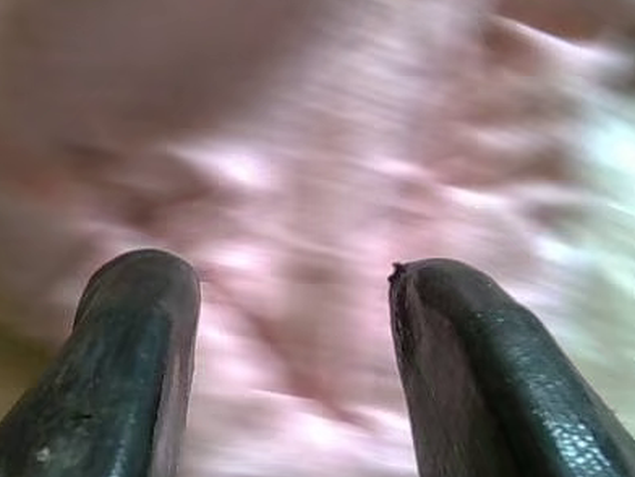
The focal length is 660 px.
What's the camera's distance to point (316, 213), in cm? Approx. 23.0 centimetres.
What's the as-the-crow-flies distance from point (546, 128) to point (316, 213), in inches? Approx. 3.8 inches.
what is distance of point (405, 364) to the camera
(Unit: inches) Approx. 3.9 inches.
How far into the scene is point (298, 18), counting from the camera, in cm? Approx. 21.7 centimetres.
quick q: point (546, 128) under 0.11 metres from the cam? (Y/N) N.
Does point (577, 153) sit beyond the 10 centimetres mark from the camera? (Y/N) Y.
